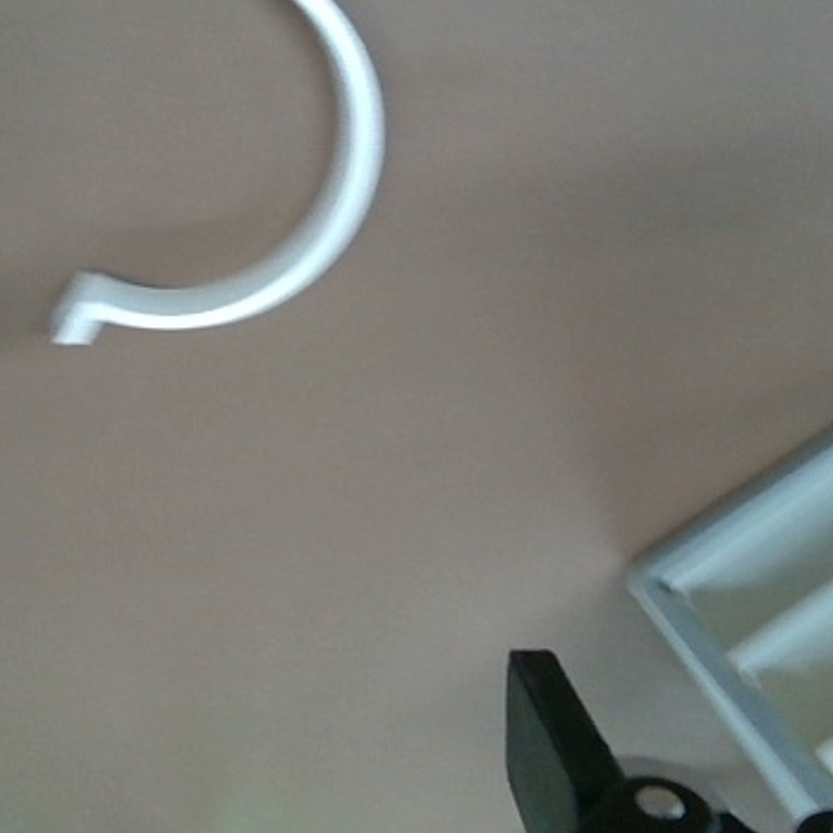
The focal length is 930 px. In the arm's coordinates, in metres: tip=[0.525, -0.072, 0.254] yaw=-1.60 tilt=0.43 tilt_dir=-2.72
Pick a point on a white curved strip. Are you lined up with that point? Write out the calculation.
White curved strip: pixel (360, 149)
Going straight down, the gripper lands at: (148, 199)
Gap right in the picture ≈ 0.088 m
Gap up in the picture ≈ 0.019 m
Picture right, in the arm's axes = (cos(yaw), sin(yaw)) = (cos(-1.60), sin(-1.60)) = (-0.029, -1.000)
Picture up, in the arm's axes = (-sin(yaw), cos(yaw)) = (1.000, -0.029)
Move = gap right * picture right + gap up * picture up = 0.088 * (-0.029, -1.000) + 0.019 * (1.000, -0.029) = (0.016, -0.089) m
Target = tip + move = (0.525, -0.072) + (0.016, -0.089) = (0.541, -0.161) m
Length of the move = sqrt(0.016^2 + (-0.089)^2) = 0.090 m
Lined up (within 0.02 m)? 0.090 >= 0.02, so no
